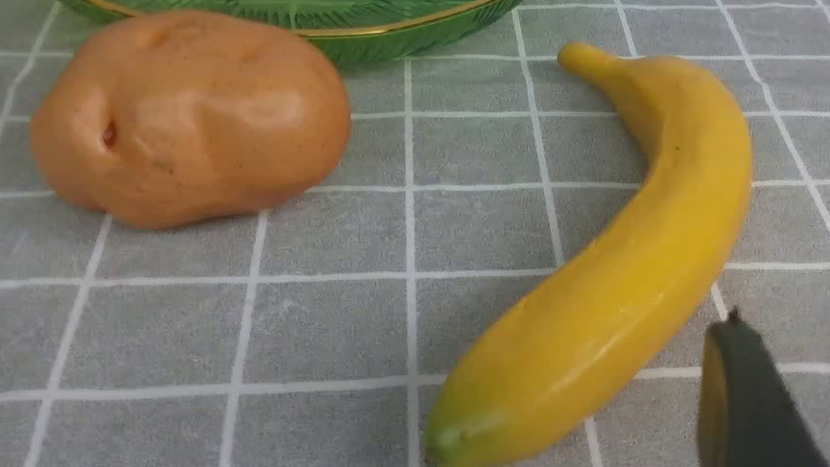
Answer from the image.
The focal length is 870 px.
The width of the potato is 6.4 centimetres.
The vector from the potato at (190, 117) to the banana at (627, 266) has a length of 12.8 centimetres.
